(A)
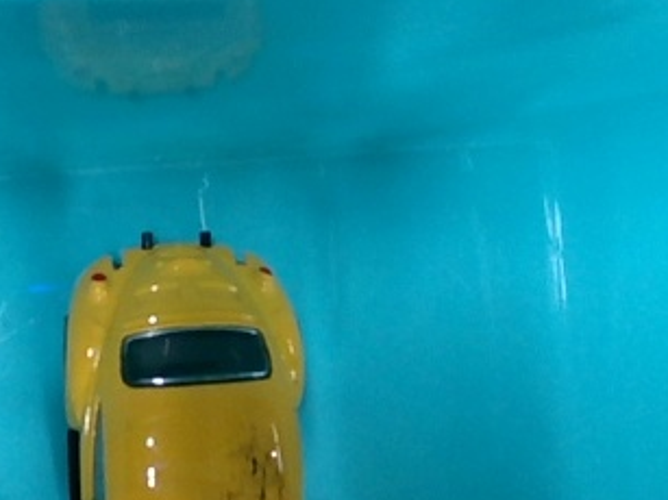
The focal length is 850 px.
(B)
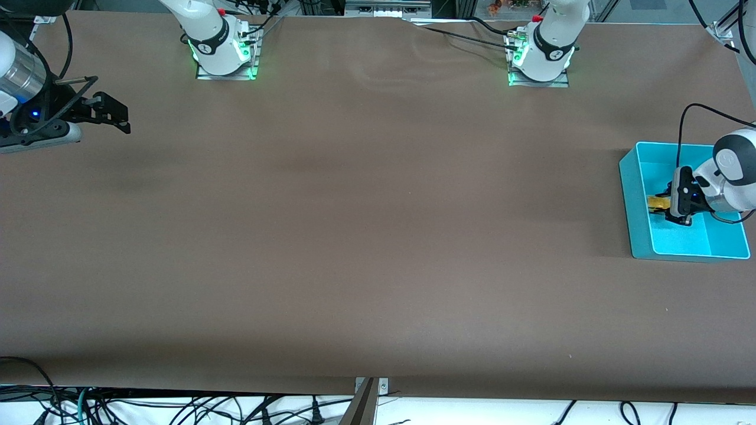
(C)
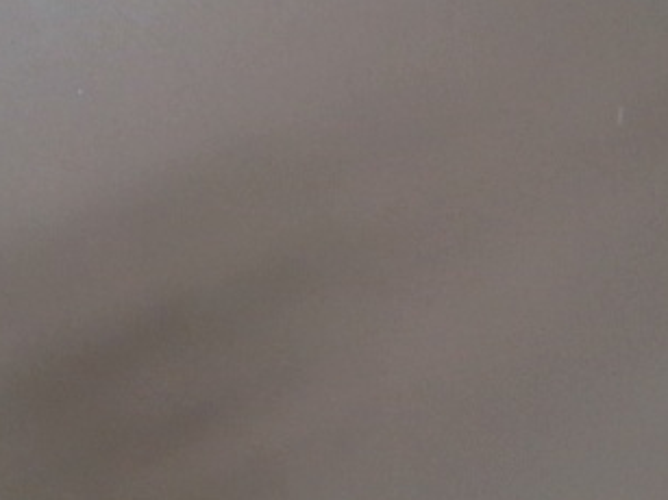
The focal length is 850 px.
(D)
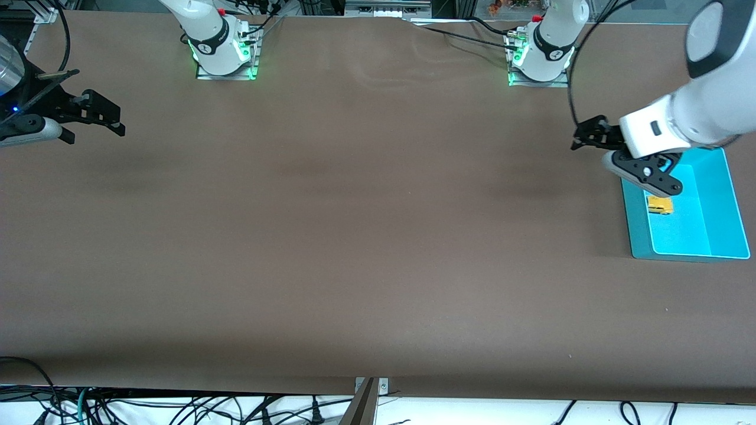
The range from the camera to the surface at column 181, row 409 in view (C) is 534 mm.
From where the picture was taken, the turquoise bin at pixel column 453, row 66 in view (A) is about 122 mm away.
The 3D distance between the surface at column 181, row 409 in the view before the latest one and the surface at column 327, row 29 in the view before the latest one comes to 253 mm.
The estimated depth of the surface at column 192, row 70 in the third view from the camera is 482 mm.
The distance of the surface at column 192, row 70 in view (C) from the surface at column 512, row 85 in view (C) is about 201 mm.
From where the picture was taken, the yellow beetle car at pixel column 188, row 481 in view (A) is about 138 mm away.
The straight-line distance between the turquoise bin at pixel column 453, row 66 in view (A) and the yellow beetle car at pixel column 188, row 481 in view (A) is 78 mm.
